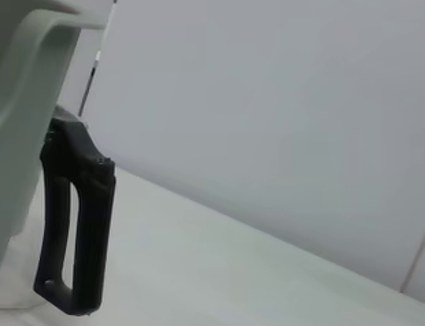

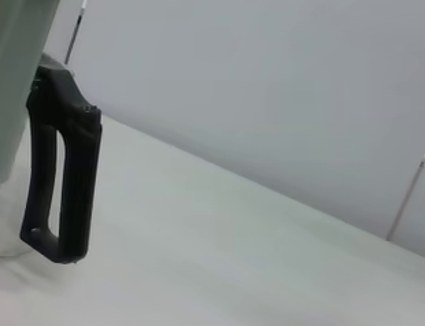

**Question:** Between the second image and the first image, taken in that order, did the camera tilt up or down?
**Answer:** Up.

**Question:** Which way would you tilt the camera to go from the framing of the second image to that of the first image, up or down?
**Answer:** Up.

